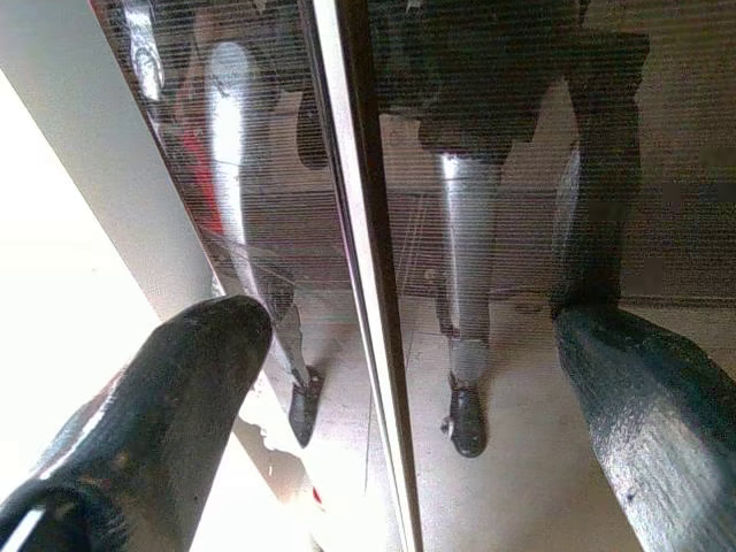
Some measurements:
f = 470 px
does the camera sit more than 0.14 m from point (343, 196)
No

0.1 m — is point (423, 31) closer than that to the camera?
Yes

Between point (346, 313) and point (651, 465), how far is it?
0.069 m

